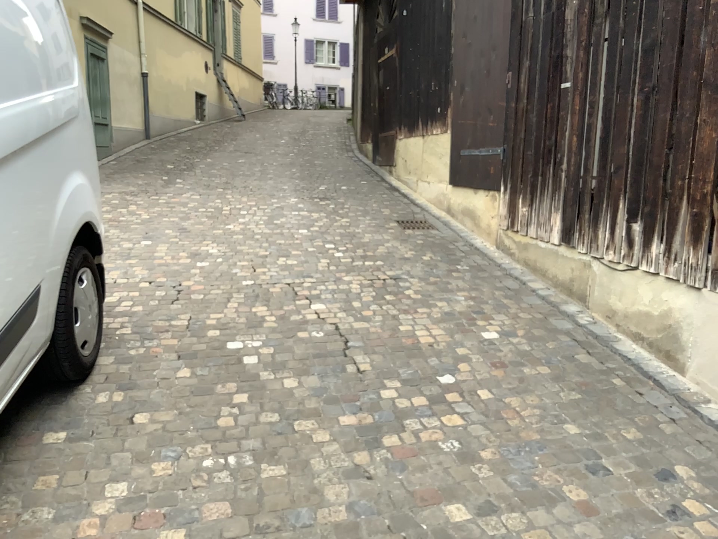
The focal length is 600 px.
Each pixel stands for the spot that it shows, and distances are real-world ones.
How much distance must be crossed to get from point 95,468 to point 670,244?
300 cm

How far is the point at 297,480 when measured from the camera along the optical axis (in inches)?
91.9

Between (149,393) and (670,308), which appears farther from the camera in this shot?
(670,308)

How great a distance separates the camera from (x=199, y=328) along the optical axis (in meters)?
3.72

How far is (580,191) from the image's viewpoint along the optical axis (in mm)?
4141

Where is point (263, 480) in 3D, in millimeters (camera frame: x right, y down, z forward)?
(-346, 813, 2324)

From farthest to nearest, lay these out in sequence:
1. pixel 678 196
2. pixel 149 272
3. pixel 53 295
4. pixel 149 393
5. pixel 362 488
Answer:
pixel 149 272
pixel 678 196
pixel 149 393
pixel 53 295
pixel 362 488

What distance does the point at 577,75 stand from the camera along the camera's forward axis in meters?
4.18

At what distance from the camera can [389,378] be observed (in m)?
3.17

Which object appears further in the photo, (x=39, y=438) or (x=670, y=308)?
(x=670, y=308)

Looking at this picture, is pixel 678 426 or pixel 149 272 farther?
pixel 149 272

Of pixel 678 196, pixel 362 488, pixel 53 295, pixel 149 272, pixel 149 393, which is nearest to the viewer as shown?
pixel 362 488

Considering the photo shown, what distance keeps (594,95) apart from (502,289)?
1.53 m

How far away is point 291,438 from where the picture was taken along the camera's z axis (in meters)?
2.62

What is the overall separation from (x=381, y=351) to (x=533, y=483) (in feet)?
4.37

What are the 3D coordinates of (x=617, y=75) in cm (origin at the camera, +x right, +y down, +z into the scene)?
(163, -119, 370)

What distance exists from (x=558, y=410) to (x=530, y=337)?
0.90m

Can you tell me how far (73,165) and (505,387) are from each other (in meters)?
2.36

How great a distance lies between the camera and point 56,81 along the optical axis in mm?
2705

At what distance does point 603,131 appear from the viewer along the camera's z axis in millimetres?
3850

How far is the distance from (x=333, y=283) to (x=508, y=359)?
5.39 ft

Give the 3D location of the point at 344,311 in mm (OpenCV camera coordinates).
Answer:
(-55, 285, 4090)

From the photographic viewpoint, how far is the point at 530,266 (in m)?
4.98
